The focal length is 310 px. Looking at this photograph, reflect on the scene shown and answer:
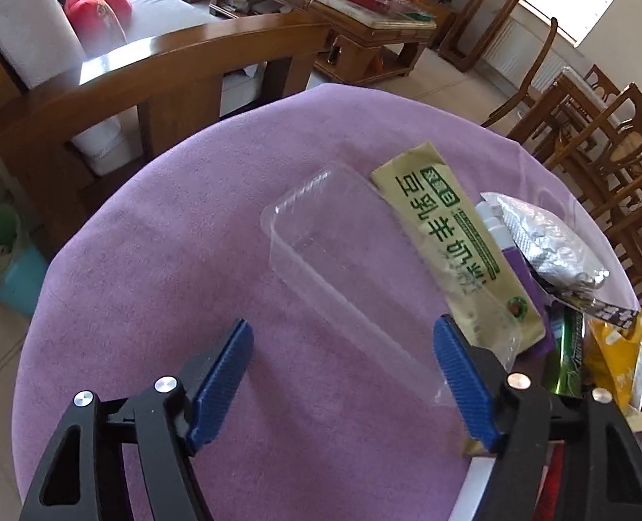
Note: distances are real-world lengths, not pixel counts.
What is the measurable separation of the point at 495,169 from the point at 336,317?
21.4 cm

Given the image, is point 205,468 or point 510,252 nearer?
point 205,468

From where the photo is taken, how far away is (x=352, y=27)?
1190 millimetres

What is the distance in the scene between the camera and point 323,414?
4.87 inches

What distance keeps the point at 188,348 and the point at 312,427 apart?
0.061 metres

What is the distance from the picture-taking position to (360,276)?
0.528 ft

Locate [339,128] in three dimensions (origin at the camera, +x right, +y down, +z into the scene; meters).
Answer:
(0.012, -0.092, 0.203)

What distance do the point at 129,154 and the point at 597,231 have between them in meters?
0.981

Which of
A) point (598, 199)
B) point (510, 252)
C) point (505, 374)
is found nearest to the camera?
point (505, 374)

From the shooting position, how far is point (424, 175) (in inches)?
7.24

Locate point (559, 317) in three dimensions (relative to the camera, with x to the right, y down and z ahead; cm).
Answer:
(17.0, 4.4, 17.3)

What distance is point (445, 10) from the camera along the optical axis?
2013mm

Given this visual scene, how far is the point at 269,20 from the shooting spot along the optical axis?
61.6 centimetres

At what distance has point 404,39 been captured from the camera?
141.2 cm

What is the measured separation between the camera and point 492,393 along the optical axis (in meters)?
0.069

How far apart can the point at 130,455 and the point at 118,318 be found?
58 millimetres

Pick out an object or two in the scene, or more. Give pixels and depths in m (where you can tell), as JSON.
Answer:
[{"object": "silver foil bag", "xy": [548, 245], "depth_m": 0.174}, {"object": "clear plastic tray", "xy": [346, 270]}, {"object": "yellow bag", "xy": [618, 356]}, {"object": "purple cloth", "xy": [175, 220], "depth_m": 0.137}, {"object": "yellow-green packet", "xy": [457, 250], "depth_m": 0.163}, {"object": "white cup", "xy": [467, 507]}]

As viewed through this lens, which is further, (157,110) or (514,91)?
(514,91)
